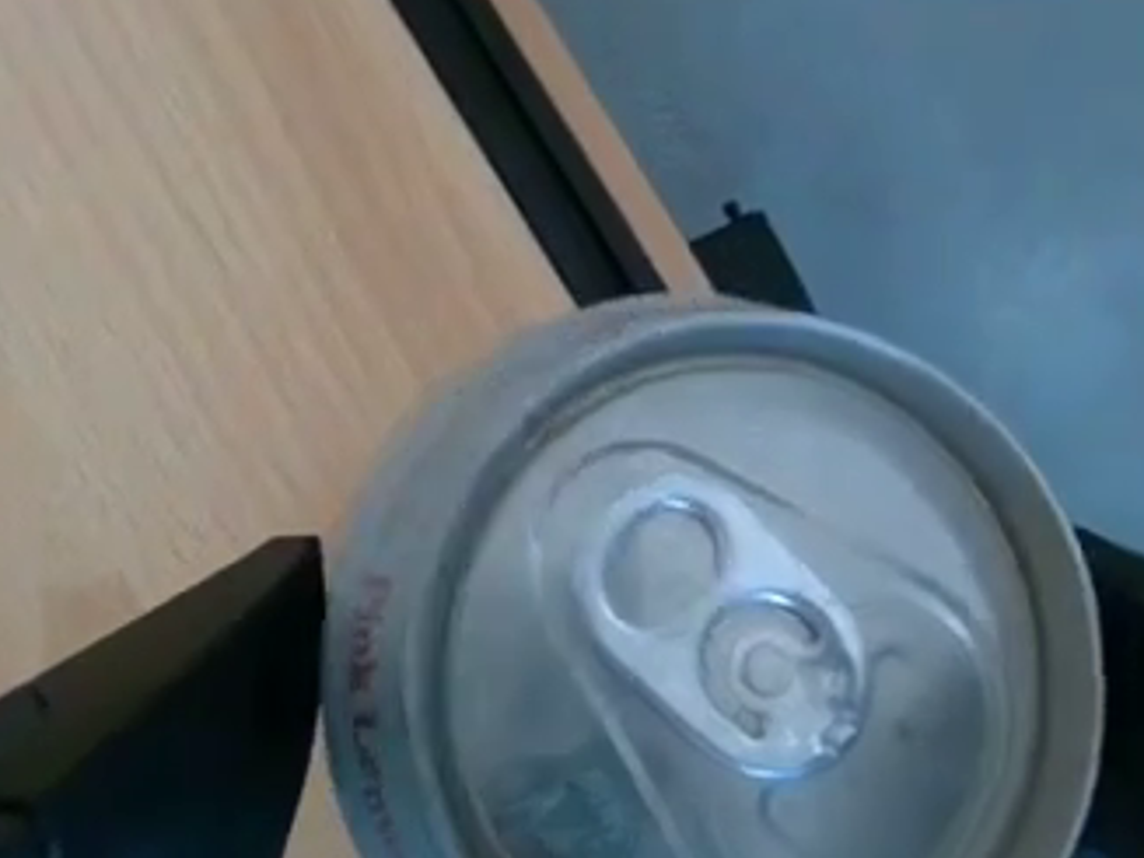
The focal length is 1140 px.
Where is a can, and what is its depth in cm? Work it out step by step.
Location: (711, 688)
Endpoints: (327, 667), (1100, 667)
Size in the image = 1100 - 327 = 773 px
Real size ≈ 6.0 cm
Depth = focal length * real size / size in the image = 1140 * 6.0 / 773 = 8.8 cm
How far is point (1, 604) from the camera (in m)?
0.183
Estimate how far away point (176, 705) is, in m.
0.073
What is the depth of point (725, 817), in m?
0.084
